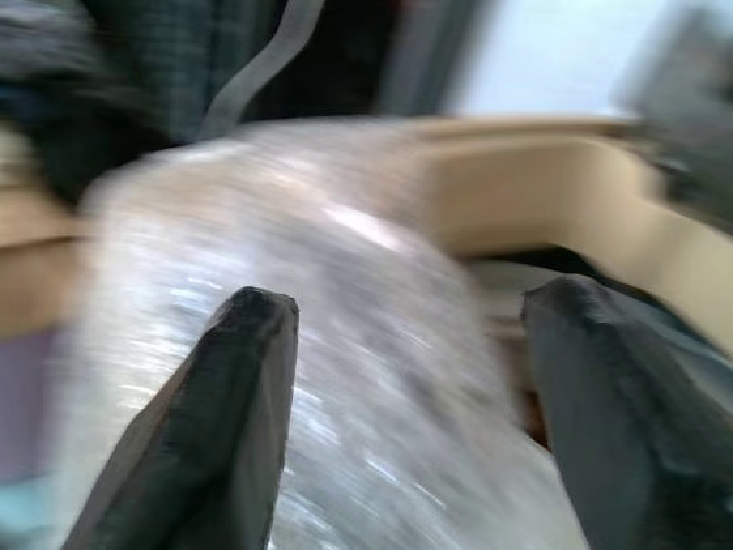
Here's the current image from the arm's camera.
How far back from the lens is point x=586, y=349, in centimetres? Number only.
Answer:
7.4
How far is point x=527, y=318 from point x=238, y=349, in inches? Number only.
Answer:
2.4
